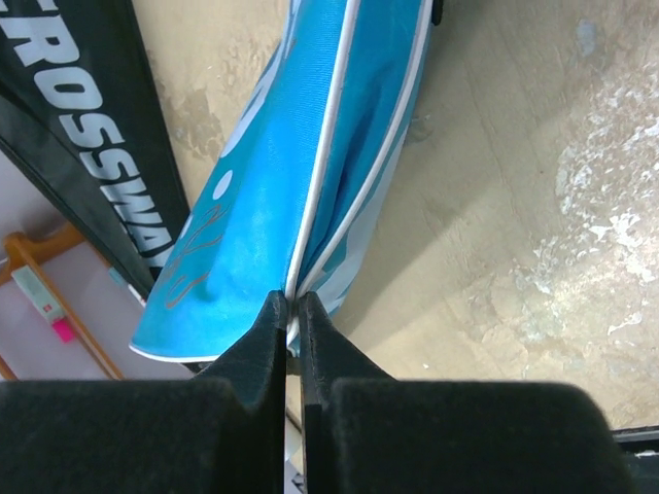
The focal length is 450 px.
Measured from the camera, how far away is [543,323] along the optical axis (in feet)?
1.026

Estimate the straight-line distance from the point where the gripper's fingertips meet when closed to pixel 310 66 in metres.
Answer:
0.083

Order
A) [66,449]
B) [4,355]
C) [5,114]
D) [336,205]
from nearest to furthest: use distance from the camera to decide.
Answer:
1. [66,449]
2. [336,205]
3. [5,114]
4. [4,355]

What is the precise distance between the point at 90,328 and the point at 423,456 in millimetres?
998

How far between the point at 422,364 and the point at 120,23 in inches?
17.24

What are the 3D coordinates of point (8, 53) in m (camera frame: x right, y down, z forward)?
(-0.280, -0.169, 0.370)

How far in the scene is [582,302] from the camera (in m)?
0.285

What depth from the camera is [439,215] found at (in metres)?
0.322

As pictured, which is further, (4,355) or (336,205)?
(4,355)

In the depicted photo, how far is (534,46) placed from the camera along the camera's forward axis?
0.229 meters

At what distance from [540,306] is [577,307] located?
2.3cm

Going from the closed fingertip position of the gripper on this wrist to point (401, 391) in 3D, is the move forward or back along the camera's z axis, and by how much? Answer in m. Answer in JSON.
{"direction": "back", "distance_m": 0.115}

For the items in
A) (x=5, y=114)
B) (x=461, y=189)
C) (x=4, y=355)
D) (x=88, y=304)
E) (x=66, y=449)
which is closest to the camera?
(x=66, y=449)

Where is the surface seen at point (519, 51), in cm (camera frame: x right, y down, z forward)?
(9.6, -9.9, 23.5)

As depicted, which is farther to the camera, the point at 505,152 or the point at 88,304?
the point at 88,304

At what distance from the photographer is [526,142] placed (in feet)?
0.841

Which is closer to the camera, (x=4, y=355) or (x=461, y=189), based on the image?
(x=461, y=189)

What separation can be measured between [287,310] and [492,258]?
0.727 ft

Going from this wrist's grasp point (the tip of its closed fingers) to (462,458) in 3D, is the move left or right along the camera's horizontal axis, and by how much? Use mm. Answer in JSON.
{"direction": "right", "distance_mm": 21}

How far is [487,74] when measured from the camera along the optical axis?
0.824ft

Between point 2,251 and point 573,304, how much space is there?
3.150ft

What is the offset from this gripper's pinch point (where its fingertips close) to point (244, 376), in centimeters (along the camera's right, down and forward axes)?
(-0.3, 0.5, -7.0)

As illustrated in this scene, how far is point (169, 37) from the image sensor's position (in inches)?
16.44

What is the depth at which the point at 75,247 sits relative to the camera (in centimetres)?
95.2

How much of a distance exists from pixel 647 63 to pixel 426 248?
0.175 meters

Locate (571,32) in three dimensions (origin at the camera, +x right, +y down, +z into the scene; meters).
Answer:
(0.113, -0.100, 0.216)

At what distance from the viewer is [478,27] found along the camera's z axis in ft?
0.791
